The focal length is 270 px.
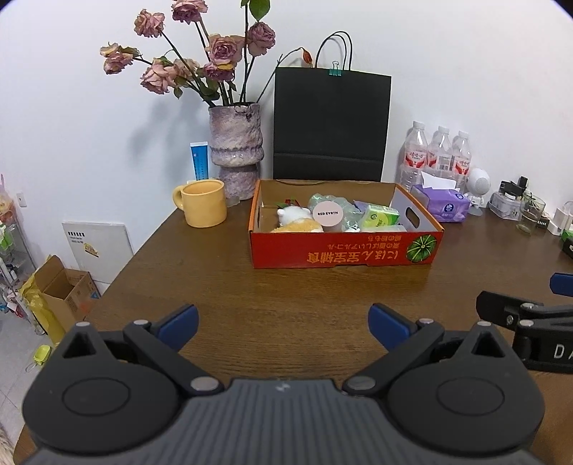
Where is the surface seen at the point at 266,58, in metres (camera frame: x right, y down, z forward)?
(-0.044, -0.458, 0.562)

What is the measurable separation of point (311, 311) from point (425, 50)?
68.9 cm

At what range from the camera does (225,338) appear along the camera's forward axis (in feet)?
1.02

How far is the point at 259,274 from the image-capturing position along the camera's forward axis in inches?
16.50

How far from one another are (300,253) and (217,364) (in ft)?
0.68

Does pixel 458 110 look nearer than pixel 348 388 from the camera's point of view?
No

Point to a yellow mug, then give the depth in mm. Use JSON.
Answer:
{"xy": [203, 207], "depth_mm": 521}

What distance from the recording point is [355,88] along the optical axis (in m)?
0.48

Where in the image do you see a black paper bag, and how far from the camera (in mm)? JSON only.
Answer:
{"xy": [332, 125], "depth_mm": 534}

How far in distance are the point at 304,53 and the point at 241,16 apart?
20.3 cm

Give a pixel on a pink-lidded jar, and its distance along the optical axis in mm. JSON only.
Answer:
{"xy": [328, 214], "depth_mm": 469}

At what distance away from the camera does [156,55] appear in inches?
22.09

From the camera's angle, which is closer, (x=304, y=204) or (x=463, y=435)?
(x=463, y=435)

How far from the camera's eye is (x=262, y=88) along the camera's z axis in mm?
604

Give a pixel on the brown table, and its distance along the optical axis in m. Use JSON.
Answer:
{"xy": [287, 296], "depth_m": 0.375}

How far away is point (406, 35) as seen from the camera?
0.48 m

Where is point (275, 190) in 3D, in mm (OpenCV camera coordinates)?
(-20, -110, 590)

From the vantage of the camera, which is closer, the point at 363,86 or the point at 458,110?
the point at 363,86

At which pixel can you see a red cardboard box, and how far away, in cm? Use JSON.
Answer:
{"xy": [344, 251], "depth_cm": 41.2}

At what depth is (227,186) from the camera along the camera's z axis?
64.7 cm

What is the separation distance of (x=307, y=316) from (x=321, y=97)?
43.8 centimetres

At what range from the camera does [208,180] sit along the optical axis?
579mm

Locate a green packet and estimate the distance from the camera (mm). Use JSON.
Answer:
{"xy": [380, 216], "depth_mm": 447}
